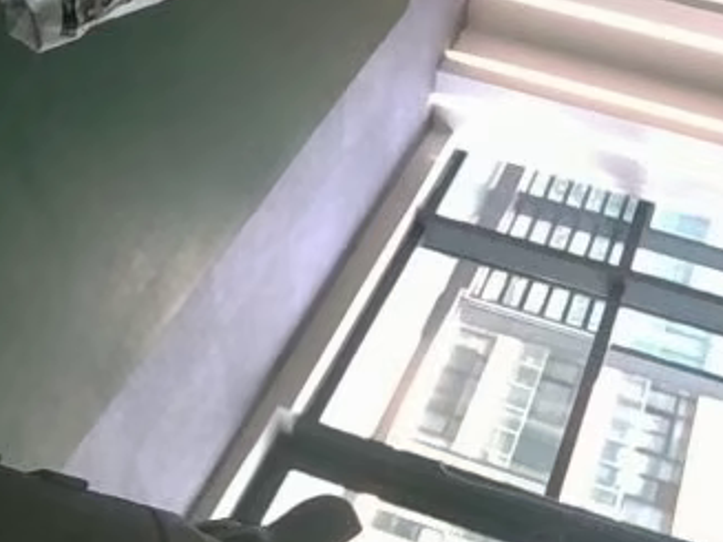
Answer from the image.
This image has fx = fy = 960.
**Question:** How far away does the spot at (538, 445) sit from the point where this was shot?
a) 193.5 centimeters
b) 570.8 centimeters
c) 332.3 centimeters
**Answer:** c)

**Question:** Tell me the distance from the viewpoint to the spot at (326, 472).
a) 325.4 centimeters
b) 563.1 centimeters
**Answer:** a)

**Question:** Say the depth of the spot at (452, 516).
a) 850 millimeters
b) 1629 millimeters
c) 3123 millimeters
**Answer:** c)

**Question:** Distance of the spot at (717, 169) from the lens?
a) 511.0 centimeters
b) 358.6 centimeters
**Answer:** b)

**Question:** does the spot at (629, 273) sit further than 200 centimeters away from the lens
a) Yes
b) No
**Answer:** a)

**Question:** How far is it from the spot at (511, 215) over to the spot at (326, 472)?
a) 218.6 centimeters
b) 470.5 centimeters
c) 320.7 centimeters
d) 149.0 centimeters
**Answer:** d)

